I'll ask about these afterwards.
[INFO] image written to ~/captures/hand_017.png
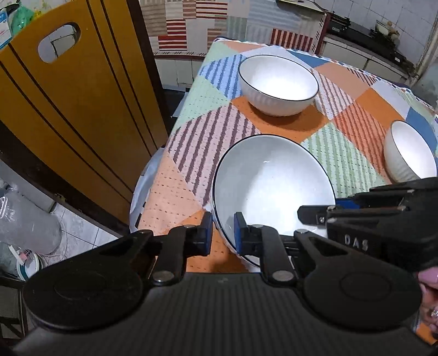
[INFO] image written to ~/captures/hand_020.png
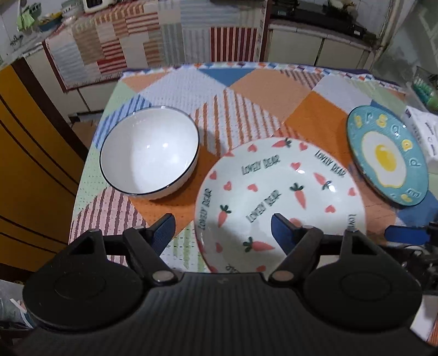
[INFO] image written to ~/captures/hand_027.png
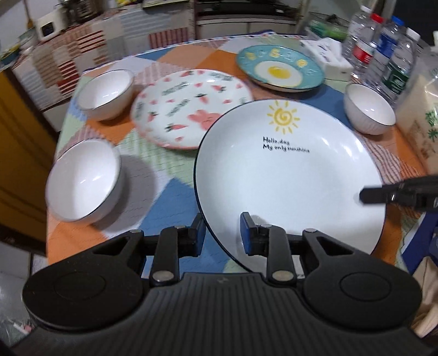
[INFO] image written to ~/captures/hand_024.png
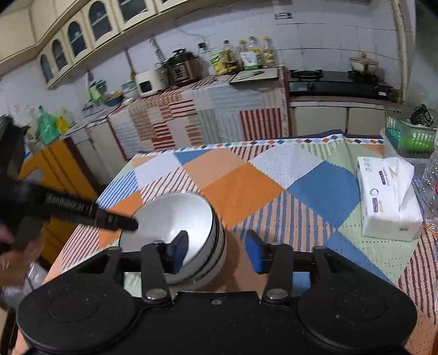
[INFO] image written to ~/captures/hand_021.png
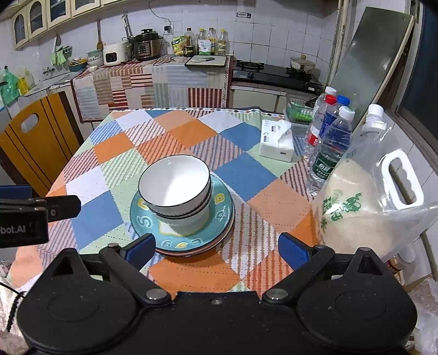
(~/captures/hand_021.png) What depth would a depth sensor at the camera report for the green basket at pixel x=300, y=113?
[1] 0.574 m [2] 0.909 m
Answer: 1
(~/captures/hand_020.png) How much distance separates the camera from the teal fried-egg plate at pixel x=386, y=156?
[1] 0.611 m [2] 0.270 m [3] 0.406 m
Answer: 2
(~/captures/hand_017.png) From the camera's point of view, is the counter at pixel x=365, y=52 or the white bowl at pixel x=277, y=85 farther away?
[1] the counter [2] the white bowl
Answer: 1
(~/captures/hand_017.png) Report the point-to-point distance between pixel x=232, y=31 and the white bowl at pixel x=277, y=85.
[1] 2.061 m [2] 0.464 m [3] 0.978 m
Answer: 3
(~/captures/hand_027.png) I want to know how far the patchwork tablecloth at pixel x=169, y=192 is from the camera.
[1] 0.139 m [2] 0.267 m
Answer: 2
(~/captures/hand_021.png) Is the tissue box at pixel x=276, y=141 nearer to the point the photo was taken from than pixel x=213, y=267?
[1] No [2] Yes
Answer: 1
